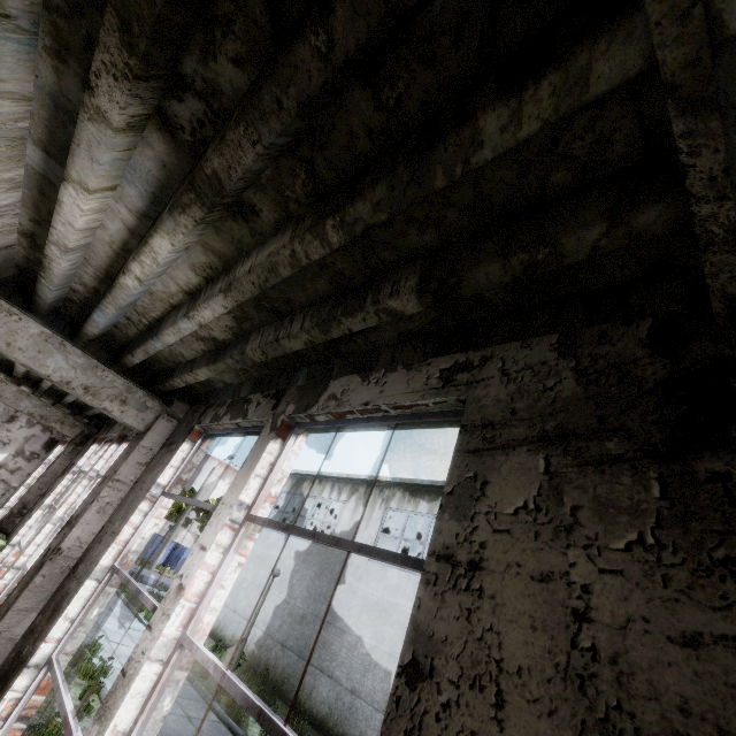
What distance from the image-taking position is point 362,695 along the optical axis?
11000 millimetres

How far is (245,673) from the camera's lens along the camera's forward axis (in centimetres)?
1352

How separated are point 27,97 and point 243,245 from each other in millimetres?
1323

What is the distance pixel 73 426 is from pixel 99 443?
122cm

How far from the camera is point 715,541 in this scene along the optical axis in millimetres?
987

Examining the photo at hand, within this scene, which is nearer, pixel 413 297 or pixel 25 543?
pixel 413 297

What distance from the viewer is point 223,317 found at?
3.19m

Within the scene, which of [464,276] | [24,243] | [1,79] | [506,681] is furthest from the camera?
[24,243]

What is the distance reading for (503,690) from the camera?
3.51 ft

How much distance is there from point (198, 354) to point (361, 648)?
40.3 feet

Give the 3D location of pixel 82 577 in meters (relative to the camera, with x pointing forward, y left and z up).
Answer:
(3.66, 2.84, -2.09)

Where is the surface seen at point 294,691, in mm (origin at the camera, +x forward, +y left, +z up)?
(12430, 2467, -10934)

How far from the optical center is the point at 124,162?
2135 millimetres

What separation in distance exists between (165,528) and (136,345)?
1705 inches

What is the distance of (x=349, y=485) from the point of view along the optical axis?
17.2 metres

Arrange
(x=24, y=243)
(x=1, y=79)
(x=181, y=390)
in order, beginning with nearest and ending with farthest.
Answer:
(x=1, y=79), (x=24, y=243), (x=181, y=390)

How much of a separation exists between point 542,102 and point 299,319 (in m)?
1.91

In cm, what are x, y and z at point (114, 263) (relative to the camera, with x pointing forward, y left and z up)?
(314, 216, 89)

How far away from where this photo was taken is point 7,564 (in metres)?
7.11

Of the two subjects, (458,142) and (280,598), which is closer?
(458,142)

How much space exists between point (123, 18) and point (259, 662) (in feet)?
59.7

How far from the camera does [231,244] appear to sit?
2.40 m

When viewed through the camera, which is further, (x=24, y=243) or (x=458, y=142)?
(x=24, y=243)
